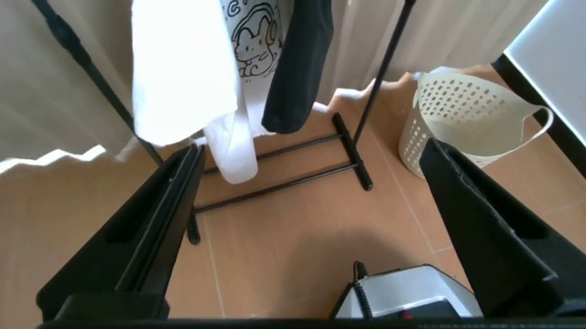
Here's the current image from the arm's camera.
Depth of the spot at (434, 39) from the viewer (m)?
around 1.290 m

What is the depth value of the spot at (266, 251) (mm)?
around 1146 mm

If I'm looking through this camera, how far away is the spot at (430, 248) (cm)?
around 115.7 cm

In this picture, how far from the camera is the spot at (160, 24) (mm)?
around 379 mm

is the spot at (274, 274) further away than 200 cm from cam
no

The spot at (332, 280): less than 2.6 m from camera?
yes

